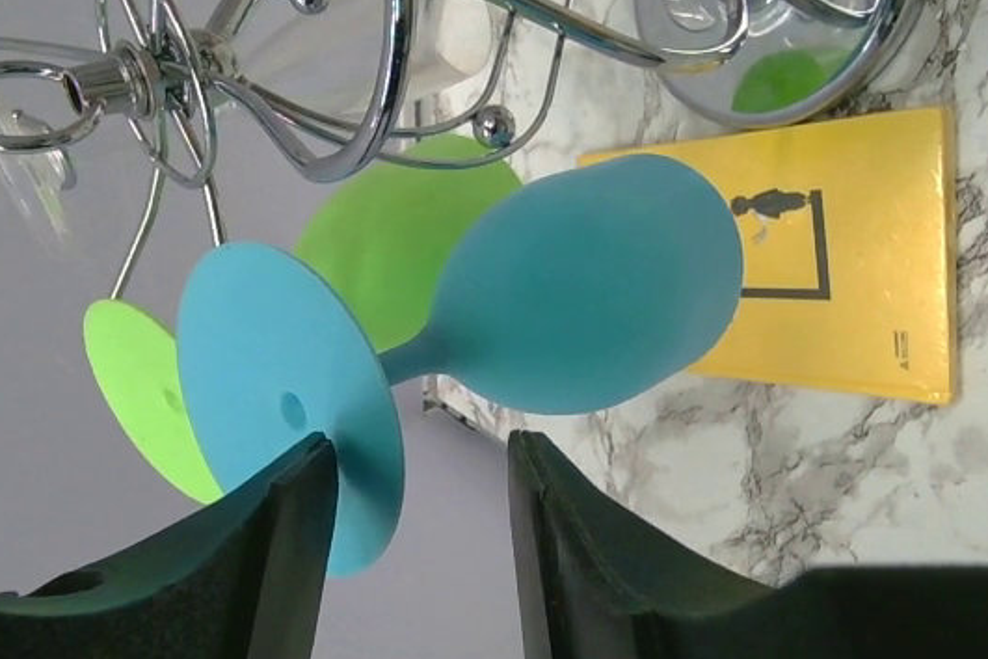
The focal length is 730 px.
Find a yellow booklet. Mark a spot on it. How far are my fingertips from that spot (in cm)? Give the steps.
Where the fingertips would meet: pixel (421, 448), depth ≈ 14.9 cm
Yellow booklet: pixel (841, 203), depth ≈ 36.8 cm
Forward = object depth − fingertip depth = 36.8 − 14.9 = 21.9 cm
Right of the fingertips ≈ 20.3 cm
Down from the fingertips ≈ -9.7 cm
Straight-line distance = √(forward² + right² + down²) = √(21.9² + 20.3² + (-9.7)²) = 31.4 cm
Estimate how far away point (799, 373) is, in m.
0.421
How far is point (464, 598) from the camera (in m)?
0.599
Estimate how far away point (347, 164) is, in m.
0.109
